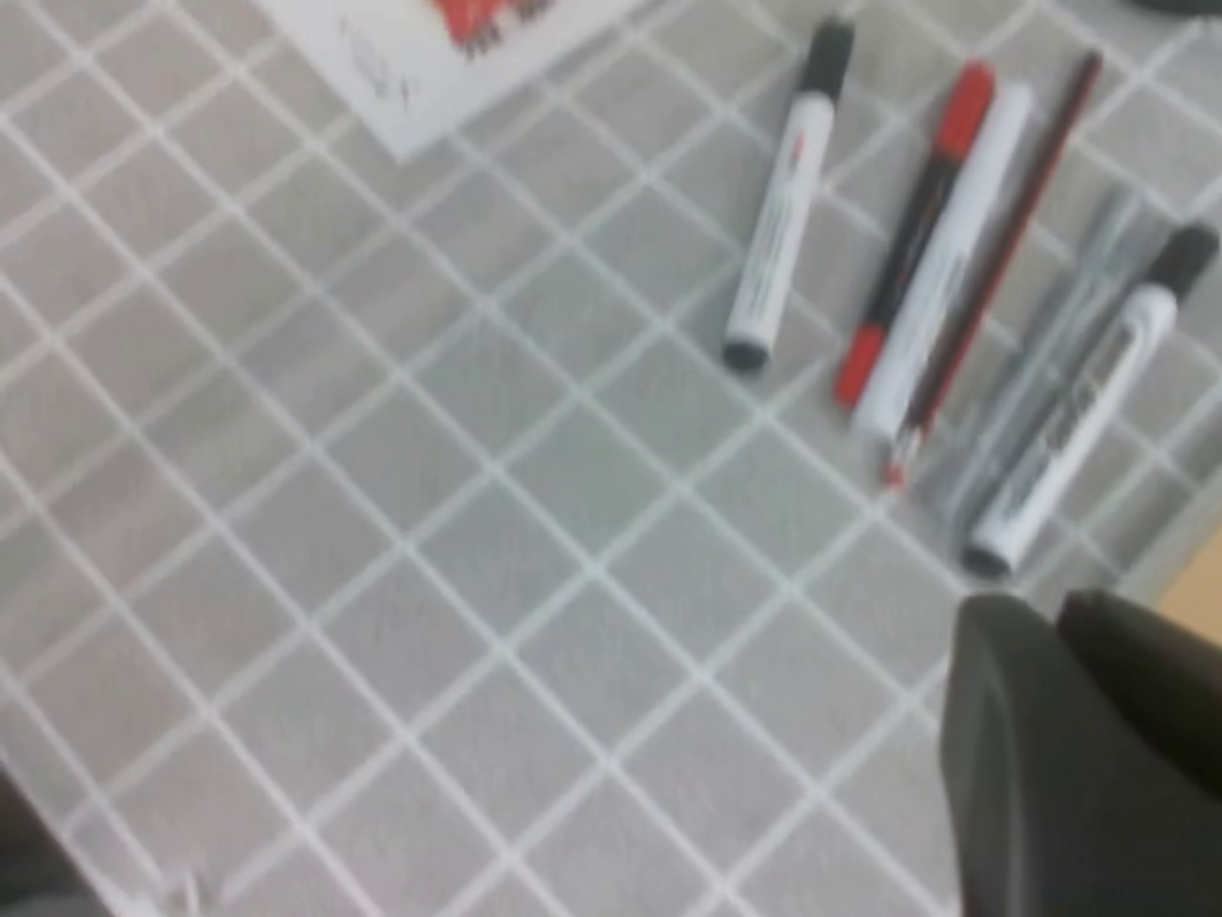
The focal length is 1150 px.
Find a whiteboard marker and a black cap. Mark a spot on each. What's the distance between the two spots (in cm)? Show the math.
Whiteboard marker: pixel (757, 314), depth: about 38.0 cm
Black cap: pixel (1190, 249), depth: about 38.4 cm
Gap in the image plane: about 14.4 cm
Depth gap = 38.4 - 38.0 = 0.4 cm
Total distance = sqrt(gap in the image plane^2 + depth gap^2) = sqrt(14.4^2 + 0.4^2) = 14.4 cm
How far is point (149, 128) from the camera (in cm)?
42.9
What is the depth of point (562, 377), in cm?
38.6
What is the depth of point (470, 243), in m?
0.41
